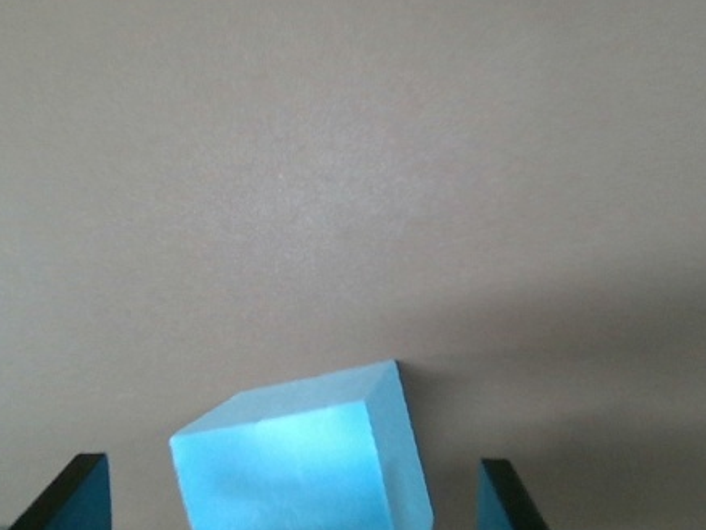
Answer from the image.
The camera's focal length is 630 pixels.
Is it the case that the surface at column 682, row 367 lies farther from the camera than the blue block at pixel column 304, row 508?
yes
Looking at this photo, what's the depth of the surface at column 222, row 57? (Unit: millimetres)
238 mm
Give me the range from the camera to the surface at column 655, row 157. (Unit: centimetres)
21 cm
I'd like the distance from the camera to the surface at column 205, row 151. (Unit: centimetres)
24 cm
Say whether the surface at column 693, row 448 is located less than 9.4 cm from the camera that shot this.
no
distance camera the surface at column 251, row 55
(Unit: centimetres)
24 cm
